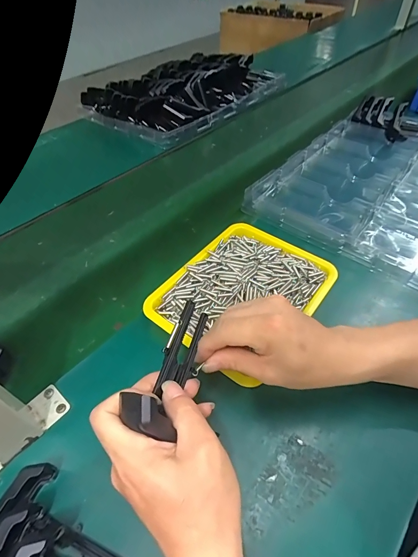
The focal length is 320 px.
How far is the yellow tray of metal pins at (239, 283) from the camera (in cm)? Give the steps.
Endpoints: (144, 302), (337, 278)
Actual size: about 25.9 cm
Size in pixels = sqrt((337 - 144)^2 + (302 - 278)^2) = 194 px
Depth = focal length * actual size / size in pixels = 320 * 25.9 / 194 = 42.7 cm
